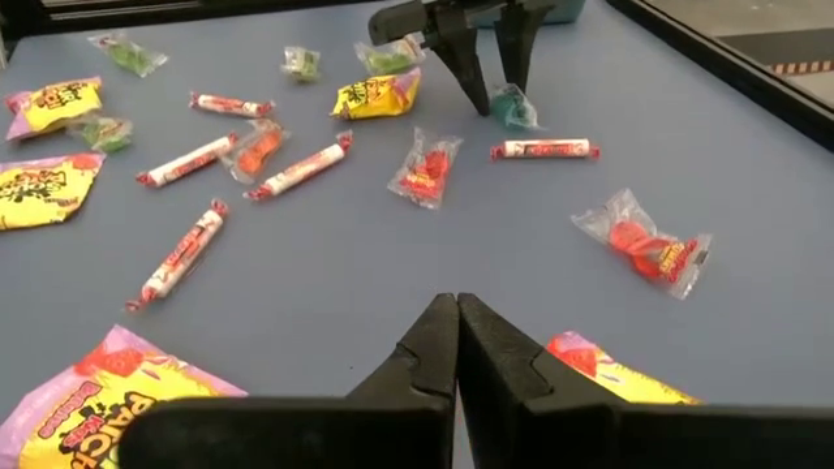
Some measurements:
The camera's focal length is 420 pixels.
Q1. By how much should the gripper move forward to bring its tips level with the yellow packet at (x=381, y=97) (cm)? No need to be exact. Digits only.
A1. 28

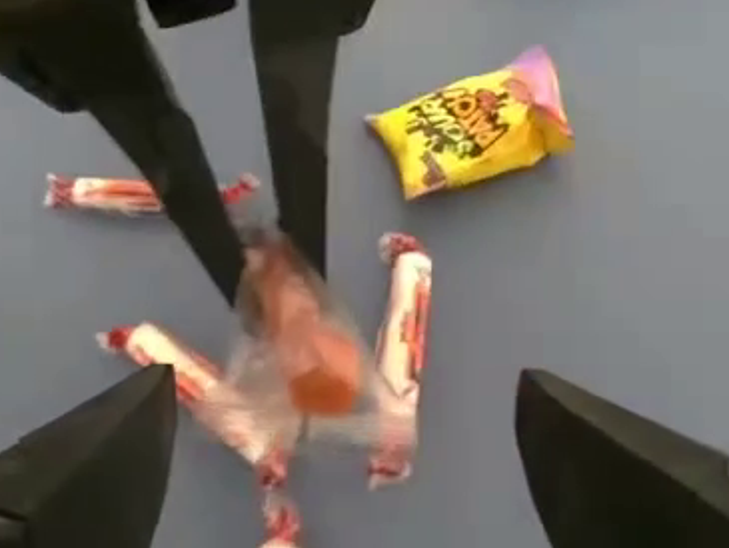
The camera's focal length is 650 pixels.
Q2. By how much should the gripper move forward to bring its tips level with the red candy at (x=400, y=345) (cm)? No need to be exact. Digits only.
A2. 8

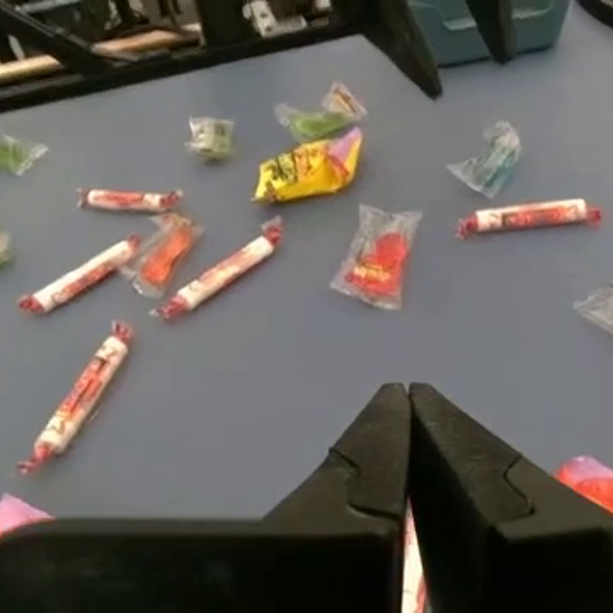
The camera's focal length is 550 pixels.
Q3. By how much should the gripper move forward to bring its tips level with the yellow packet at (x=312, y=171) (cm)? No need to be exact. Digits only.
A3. 28

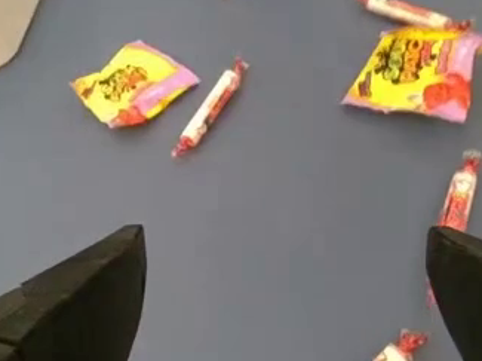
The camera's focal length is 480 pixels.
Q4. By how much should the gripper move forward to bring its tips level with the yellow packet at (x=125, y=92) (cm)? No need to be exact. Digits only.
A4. 26

